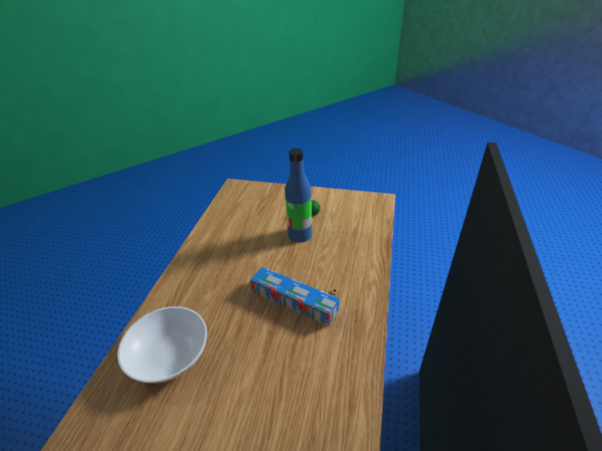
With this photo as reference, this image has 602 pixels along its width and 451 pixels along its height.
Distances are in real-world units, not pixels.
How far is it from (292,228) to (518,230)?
0.465m

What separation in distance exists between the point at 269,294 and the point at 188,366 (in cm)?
21.3

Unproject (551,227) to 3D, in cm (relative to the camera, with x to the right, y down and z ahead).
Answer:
(149.7, 1.1, 228.5)

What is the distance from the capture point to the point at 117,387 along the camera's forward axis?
655 millimetres

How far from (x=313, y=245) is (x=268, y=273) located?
0.163 metres

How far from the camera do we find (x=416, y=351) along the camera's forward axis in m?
1.675

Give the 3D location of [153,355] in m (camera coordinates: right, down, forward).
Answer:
(-0.269, 0.238, 0.695)

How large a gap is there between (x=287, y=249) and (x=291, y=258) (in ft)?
0.107

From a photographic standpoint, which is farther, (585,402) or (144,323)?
(144,323)

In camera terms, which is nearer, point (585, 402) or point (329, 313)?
point (585, 402)

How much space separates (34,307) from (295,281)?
5.932ft

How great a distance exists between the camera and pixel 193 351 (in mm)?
695

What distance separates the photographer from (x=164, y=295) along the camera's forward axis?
2.668 ft

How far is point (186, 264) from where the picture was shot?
88.4 centimetres

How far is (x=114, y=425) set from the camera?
606mm

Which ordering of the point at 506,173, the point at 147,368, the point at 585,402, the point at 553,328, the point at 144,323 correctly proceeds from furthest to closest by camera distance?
the point at 506,173 > the point at 144,323 > the point at 147,368 > the point at 553,328 > the point at 585,402

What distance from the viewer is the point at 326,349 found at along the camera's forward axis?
0.698 meters

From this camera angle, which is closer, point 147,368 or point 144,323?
point 147,368

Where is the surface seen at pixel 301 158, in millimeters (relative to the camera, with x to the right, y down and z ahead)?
(1, -142, 804)

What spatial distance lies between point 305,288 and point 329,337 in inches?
4.23

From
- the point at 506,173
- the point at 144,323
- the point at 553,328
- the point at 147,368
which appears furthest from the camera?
the point at 506,173

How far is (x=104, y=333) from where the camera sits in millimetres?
1808

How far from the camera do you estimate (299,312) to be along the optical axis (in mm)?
761
